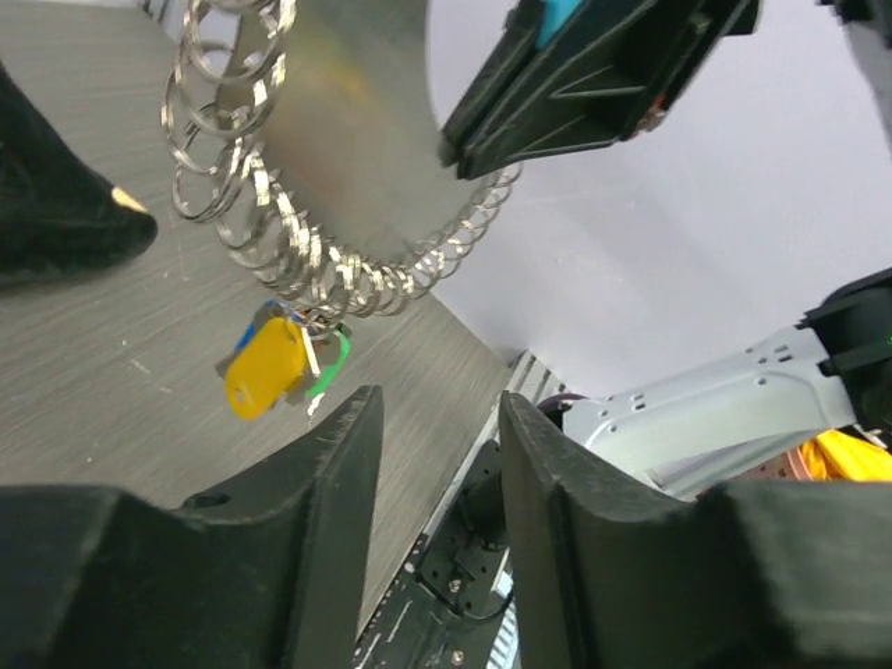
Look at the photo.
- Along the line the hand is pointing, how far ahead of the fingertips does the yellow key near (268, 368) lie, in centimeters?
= 1.9
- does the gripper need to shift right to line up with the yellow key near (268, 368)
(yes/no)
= no
